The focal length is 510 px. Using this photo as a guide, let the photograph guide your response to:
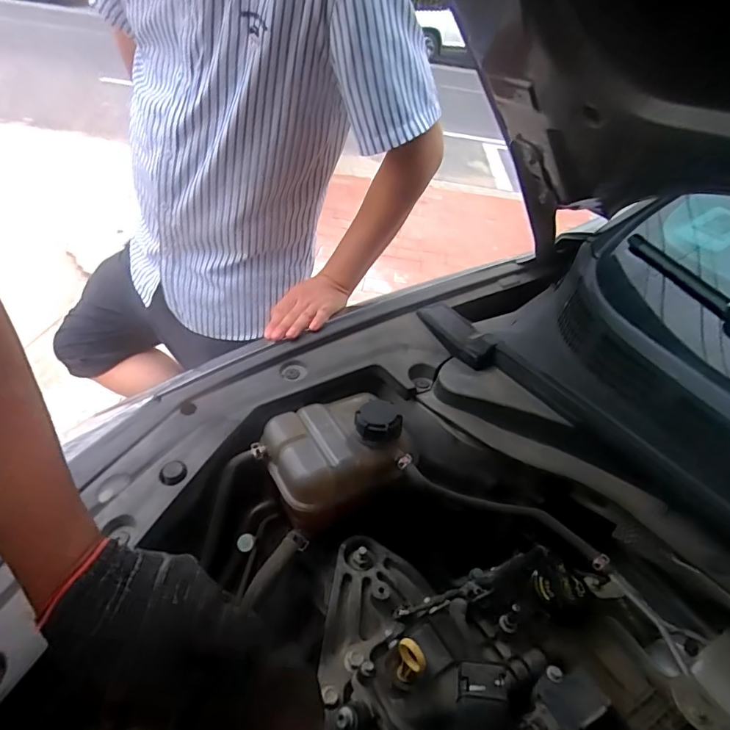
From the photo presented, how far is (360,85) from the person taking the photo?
67.1 centimetres

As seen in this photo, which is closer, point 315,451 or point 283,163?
point 315,451

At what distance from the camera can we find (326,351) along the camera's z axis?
2.331ft

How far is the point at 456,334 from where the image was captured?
2.352 ft

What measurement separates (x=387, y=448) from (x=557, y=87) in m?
0.437

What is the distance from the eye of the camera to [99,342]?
1070mm

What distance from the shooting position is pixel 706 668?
19.82 inches

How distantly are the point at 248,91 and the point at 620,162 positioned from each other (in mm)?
488

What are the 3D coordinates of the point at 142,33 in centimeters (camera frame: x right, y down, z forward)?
(-32.2, -48.1, 73.5)

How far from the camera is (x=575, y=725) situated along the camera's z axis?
0.398 m

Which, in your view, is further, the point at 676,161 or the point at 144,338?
the point at 144,338

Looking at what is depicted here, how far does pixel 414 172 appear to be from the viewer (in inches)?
28.19

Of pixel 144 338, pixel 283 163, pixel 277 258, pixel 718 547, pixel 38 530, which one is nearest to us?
pixel 38 530

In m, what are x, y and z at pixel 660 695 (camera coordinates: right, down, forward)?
(0.264, 0.295, 0.453)

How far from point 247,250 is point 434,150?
1.084 ft

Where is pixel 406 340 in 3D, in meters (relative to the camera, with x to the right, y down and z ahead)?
(0.060, -0.035, 0.729)

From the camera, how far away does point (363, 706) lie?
1.467 feet

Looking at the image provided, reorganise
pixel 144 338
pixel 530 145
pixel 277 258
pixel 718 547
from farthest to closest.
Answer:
pixel 144 338
pixel 277 258
pixel 530 145
pixel 718 547

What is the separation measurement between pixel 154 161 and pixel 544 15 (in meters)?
0.581

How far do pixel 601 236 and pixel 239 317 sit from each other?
62.1 centimetres

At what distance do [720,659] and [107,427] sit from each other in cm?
72.2

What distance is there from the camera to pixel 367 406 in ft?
2.057

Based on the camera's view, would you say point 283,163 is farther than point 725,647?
Yes
